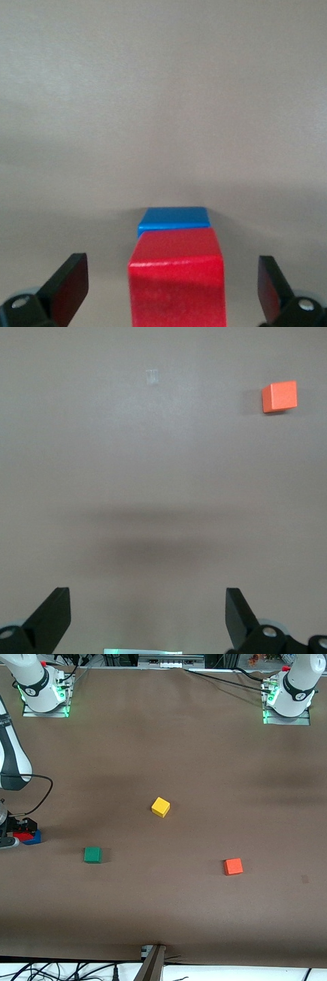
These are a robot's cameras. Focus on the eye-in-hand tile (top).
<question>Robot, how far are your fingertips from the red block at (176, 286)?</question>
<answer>20 mm</answer>
